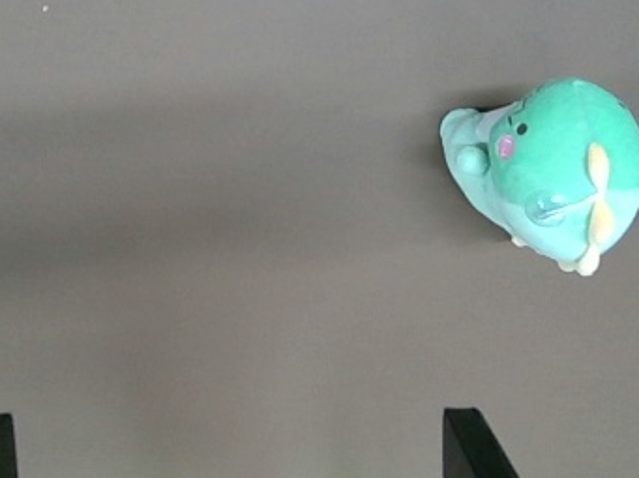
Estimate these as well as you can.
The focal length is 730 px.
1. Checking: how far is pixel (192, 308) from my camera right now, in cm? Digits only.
68.0
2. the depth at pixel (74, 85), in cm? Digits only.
60.3
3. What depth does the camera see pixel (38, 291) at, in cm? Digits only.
66.7
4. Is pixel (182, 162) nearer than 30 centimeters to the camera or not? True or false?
false
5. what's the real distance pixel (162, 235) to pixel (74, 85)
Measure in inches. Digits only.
6.1
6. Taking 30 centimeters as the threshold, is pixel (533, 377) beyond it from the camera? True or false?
true
